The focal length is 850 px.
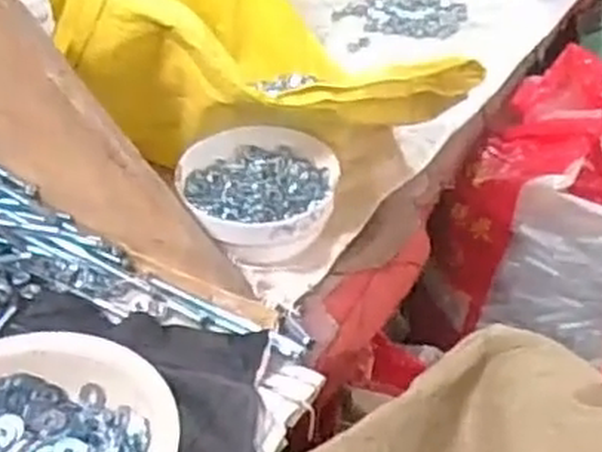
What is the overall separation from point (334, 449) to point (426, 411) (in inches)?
2.83

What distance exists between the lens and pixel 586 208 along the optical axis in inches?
33.12

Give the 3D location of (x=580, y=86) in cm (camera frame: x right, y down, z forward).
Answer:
(31.4, -15.6, 96.3)

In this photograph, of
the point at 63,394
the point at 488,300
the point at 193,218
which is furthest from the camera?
the point at 488,300

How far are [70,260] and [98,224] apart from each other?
36 mm

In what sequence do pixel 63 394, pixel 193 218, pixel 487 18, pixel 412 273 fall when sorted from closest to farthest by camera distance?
1. pixel 63 394
2. pixel 193 218
3. pixel 412 273
4. pixel 487 18

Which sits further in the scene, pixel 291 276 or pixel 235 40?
pixel 235 40

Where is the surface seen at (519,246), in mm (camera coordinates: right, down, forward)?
(232, 22, 903)

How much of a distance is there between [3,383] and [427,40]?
2.445ft

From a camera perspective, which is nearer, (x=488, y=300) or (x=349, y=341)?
(x=349, y=341)

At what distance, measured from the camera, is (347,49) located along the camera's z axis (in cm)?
106.2

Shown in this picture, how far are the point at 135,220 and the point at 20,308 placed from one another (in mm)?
110

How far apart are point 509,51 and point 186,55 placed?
21.35 inches

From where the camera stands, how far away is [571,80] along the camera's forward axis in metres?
0.97

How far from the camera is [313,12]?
1.13 m

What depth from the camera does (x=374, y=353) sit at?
2.471 feet

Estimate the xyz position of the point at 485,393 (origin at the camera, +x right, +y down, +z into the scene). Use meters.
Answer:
(0.127, 0.116, 0.582)

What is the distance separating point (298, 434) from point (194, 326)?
12.3 centimetres

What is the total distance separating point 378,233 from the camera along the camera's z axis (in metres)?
0.73

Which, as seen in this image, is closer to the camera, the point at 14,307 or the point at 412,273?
the point at 14,307

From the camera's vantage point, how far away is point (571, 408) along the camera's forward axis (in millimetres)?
518

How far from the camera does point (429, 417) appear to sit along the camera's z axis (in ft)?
1.89

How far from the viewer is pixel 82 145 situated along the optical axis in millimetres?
653
